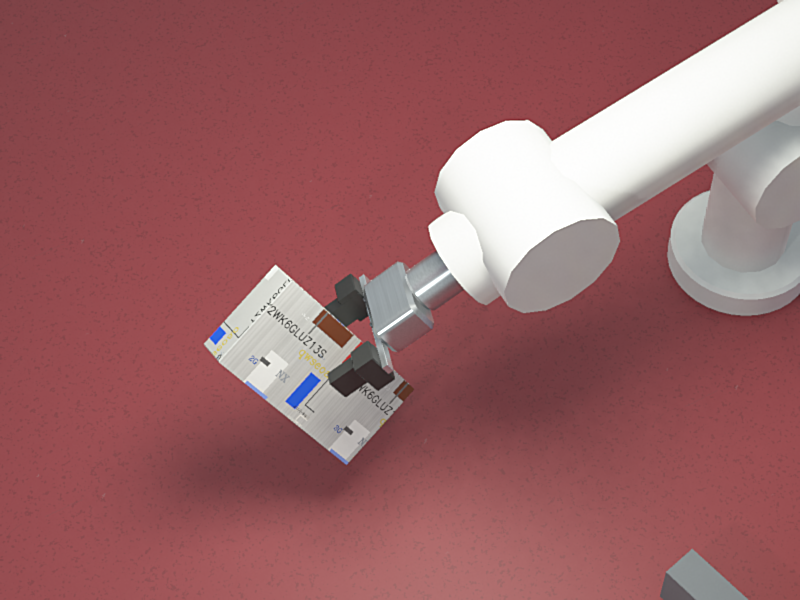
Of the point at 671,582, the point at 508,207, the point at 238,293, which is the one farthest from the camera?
the point at 238,293

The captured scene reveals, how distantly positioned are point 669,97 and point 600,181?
0.094 m

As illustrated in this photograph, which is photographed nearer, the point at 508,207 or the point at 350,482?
the point at 508,207

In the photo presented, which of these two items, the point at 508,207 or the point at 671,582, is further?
the point at 671,582

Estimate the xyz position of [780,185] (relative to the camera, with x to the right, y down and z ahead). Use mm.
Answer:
(339, -102, 1404)

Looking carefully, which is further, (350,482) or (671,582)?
(350,482)

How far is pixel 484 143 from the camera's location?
129.0 centimetres

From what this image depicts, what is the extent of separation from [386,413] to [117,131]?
1.711ft

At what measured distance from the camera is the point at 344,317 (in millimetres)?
1388

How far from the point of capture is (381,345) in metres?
1.324

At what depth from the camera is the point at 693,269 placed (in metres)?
1.556

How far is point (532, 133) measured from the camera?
1.304 m

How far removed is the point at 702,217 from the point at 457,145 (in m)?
0.280

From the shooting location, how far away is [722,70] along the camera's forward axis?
1305 mm

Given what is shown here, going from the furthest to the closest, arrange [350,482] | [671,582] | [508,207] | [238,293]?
[238,293], [350,482], [671,582], [508,207]

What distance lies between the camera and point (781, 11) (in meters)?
1.331

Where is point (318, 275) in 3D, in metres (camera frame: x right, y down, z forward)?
(-0.083, -0.025, 1.606)

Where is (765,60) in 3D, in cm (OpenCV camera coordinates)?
(30.3, -19.8, 130.7)

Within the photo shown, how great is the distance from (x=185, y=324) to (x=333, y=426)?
0.851ft

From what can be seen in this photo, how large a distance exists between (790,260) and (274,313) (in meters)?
0.551

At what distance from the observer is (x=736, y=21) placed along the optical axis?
180.2cm

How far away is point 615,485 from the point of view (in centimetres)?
145.7
